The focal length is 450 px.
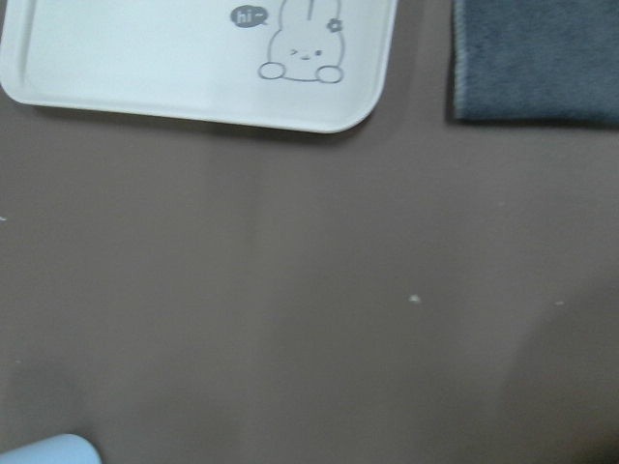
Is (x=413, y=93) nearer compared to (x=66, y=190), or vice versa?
(x=413, y=93)

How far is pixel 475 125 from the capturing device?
283 mm

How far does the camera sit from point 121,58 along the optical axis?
34.4 centimetres

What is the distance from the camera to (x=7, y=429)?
357 millimetres

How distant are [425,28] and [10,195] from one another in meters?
0.34

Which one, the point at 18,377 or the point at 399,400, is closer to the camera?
the point at 399,400

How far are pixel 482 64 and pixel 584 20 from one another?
0.06 meters

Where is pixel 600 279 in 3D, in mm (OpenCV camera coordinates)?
(171, 29, 263)

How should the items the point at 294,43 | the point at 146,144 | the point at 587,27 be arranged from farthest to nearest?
the point at 146,144
the point at 294,43
the point at 587,27

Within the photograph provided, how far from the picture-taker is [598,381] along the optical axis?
26.2 cm

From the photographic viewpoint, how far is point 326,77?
0.998 feet

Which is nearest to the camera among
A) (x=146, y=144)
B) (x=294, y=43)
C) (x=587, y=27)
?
(x=587, y=27)

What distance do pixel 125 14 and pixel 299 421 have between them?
329 mm

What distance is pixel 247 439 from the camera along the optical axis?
0.31m

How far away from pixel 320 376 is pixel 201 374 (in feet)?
0.29

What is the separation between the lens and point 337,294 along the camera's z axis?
0.984 feet

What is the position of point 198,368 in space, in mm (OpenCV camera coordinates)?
(-80, 99, 320)

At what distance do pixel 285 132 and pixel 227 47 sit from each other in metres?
0.08

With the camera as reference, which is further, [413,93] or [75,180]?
[75,180]

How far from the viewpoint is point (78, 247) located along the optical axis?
0.35 metres

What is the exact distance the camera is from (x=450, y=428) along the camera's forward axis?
280 mm

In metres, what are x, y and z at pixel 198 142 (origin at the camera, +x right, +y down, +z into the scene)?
(-0.082, -0.065, 0.328)

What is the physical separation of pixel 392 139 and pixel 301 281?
11.3 cm
